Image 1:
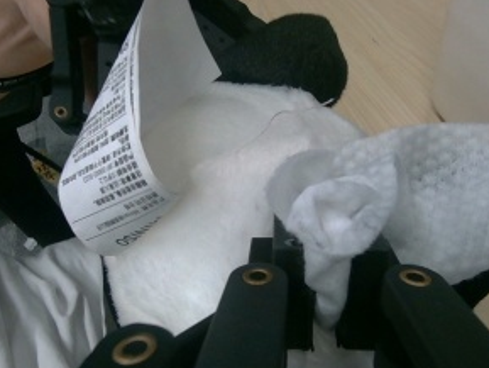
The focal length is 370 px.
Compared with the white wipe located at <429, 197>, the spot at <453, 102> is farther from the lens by 8.7 inches.
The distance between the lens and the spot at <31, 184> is 21.2 inches.
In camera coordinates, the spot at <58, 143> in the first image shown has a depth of 59.1 inches.
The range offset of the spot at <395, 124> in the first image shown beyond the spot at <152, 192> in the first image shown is 8.8 inches.
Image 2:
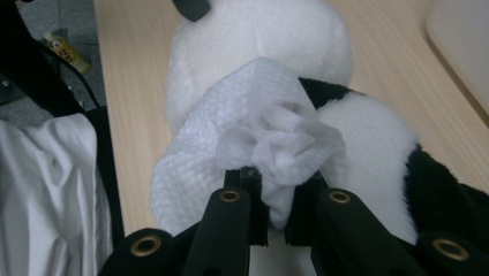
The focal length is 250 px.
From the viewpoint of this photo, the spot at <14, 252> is 8.9 inches away.
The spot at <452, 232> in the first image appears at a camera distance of 3.5 inches.
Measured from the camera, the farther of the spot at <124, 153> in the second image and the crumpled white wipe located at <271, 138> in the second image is the spot at <124, 153> in the second image.
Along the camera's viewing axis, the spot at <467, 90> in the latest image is 9.1 inches out.
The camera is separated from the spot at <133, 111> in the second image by 10.1 inches.
